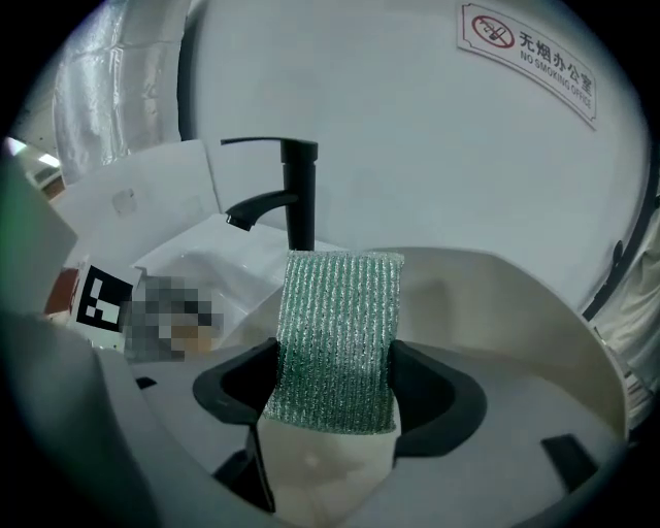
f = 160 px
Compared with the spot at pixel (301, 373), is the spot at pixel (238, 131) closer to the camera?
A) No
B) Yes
A) No

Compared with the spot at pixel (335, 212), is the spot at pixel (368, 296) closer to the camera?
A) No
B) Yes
B) Yes

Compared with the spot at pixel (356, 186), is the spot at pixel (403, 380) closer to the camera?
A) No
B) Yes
B) Yes

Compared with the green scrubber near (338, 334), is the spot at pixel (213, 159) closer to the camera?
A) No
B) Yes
A) No

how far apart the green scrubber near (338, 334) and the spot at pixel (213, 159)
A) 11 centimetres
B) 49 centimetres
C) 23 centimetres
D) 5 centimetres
B) 49 centimetres

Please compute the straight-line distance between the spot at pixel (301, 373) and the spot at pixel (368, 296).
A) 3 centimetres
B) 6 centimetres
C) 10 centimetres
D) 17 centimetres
B) 6 centimetres

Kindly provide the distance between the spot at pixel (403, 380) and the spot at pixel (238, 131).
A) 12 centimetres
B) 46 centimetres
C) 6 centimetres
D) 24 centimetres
B) 46 centimetres

